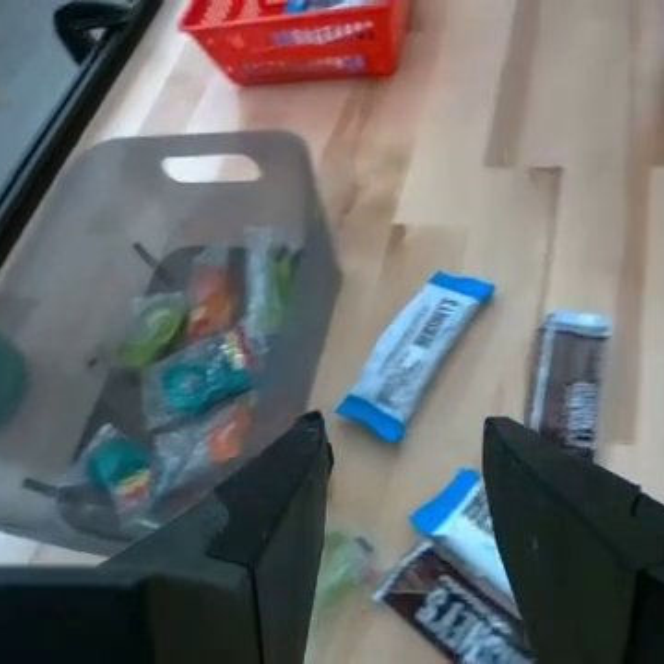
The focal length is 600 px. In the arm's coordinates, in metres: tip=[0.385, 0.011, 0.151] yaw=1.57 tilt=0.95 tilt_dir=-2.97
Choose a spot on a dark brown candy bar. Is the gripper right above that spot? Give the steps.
Dark brown candy bar: at (460, 618)
Spot straight below the gripper: (470, 592)
Offset right in the image ≈ -0.004 m
Offset up in the image ≈ -0.009 m
Image right, in the arm's axes = (cos(yaw), sin(yaw)) = (cos(1.57), sin(1.57)) = (0.001, 1.000)
Image up, in the arm's axes = (-sin(yaw), cos(yaw)) = (-1.000, 0.001)
Move = offset right · image right + offset up · image up = -0.004 · (0.001, 1.000) + (-0.009) · (-1.000, 0.001) = (0.009, -0.004) m
Goal = tip + move = (0.385, 0.011) + (0.009, -0.004) = (0.394, 0.007) m
Distance to move = √(0.009² + (-0.004)²) = 0.010 m
Lined up (within 0.02 m)? 0.010 < 0.02, so yes
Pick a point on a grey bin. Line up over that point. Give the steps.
Grey bin: at (122, 227)
Spot straight below the gripper: (470, 592)
Offset right in the image ≈ -0.176 m
Offset up in the image ≈ 0.200 m
Image right, in the arm's axes = (cos(yaw), sin(yaw)) = (cos(1.57), sin(1.57)) = (0.001, 1.000)
Image up, in the arm's axes = (-sin(yaw), cos(yaw)) = (-1.000, 0.001)
Move = offset right · image right + offset up · image up = -0.176 · (0.001, 1.000) + 0.200 · (-1.000, 0.001) = (-0.200, -0.176) m
Goal = tip + move = (0.385, 0.011) + (-0.200, -0.176) = (0.185, -0.165) m
Distance to move = √((-0.200)² + (-0.176)²) = 0.266 m
Already lined up (within 0.02 m)? 0.266 ≥ 0.02, so no
